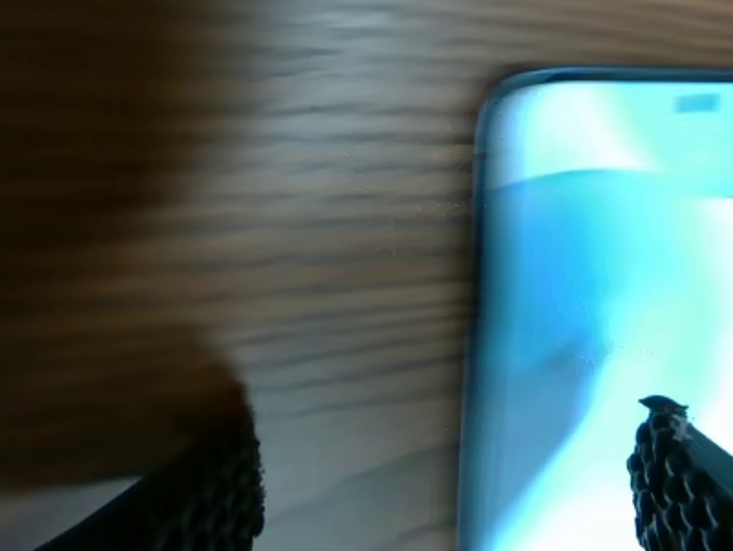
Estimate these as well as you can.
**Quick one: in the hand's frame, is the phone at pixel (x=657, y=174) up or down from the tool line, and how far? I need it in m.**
up: 0.035

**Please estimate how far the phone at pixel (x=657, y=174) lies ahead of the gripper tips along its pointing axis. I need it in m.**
0.031

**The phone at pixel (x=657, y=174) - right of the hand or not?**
Yes

